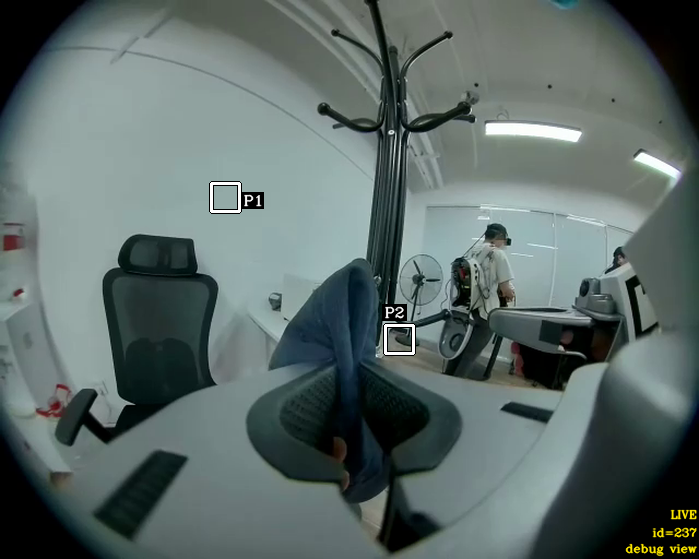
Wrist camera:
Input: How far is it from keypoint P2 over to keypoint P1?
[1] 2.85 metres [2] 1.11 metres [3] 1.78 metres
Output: [1]
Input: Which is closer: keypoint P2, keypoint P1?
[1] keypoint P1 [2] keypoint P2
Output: [1]
